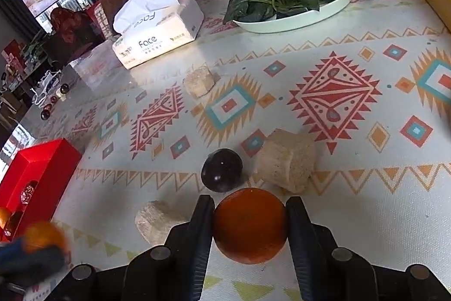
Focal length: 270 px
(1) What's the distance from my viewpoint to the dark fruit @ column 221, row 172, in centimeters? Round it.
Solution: Roughly 16 cm.
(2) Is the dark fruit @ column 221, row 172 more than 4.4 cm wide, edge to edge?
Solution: No
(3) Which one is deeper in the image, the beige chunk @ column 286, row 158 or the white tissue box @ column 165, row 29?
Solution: Probably the white tissue box.
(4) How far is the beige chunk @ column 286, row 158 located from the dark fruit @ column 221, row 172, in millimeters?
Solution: About 45 mm apart.
